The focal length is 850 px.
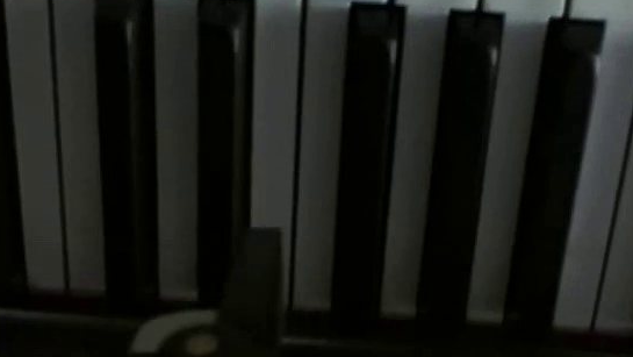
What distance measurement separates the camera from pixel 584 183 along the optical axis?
247mm

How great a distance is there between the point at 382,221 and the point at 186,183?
0.06 meters

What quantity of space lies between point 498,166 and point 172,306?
0.11m

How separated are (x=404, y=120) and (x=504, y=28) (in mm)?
38

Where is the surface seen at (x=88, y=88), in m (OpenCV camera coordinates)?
(-0.065, -0.026, 0.245)

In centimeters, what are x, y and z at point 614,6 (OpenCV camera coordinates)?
(8.1, -4.7, 22.7)

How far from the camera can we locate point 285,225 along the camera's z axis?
0.26 m

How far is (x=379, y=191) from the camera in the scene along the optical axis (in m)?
0.25

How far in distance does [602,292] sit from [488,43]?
0.294 feet

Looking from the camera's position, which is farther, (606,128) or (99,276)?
(99,276)

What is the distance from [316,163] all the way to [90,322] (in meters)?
0.08

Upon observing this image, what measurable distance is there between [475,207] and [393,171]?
0.03 meters

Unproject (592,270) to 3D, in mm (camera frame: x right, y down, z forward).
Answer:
(84, 28, 257)

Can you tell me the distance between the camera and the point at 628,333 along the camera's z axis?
0.866ft

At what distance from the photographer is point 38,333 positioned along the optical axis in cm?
25.8

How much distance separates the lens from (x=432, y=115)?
0.24 m

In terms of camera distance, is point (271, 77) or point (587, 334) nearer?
point (271, 77)

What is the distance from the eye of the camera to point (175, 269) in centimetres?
26.5

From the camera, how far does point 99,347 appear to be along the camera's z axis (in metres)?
0.26

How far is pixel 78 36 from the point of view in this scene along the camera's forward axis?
239 millimetres
